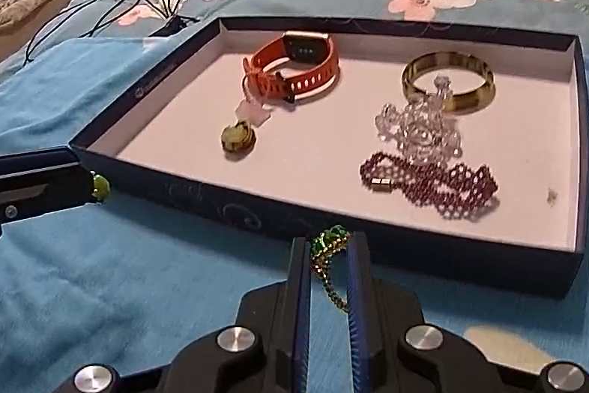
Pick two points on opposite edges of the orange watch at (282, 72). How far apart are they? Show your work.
Actual span ≈ 6.8 cm
Edge pixels: (253, 91), (332, 42)
Apparent span = √((332 - 253)² + (91 - 42)²) = 93 px
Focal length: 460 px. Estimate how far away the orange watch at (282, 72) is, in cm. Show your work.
Depth = focal length × actual span / apparent span = 460 × 6.8 / 93 = 33.6 cm
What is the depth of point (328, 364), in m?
0.17
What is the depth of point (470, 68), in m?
0.31
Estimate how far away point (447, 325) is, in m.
0.17
